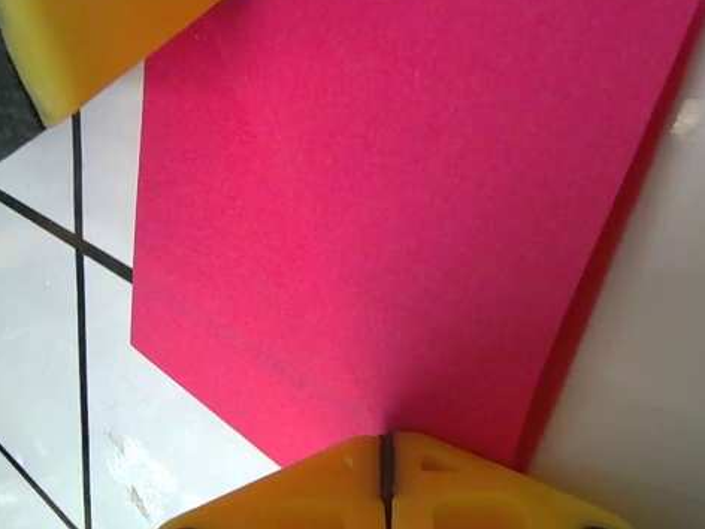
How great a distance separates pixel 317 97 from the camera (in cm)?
9.0

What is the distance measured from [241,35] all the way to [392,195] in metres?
0.039

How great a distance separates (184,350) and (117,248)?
0.030 metres

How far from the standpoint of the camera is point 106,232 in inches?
5.50

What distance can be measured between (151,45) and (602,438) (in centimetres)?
8.0

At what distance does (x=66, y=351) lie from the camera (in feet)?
0.550

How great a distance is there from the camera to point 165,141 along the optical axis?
11.7 cm

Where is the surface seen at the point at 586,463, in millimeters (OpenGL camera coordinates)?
(31, -26, -77)

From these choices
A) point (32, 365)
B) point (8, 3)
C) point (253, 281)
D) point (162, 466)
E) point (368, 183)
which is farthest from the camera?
point (32, 365)

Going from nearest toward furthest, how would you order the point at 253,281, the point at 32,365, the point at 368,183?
the point at 368,183
the point at 253,281
the point at 32,365

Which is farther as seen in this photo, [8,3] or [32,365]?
[32,365]

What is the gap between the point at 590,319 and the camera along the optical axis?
0.236 ft

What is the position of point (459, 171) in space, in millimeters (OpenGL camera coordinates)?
(14, 12, -78)

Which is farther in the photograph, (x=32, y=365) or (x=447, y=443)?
(x=32, y=365)

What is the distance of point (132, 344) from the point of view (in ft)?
0.469

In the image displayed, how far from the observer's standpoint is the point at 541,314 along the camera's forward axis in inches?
2.95

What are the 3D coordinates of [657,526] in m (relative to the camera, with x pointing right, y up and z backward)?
(0.038, -0.033, -0.072)

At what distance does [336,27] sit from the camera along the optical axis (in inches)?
3.34

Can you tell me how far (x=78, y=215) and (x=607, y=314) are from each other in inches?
4.95

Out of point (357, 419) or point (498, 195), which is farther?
point (357, 419)

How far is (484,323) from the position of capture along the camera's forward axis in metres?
0.080

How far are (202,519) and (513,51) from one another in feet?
0.215

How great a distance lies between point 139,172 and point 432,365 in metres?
0.076
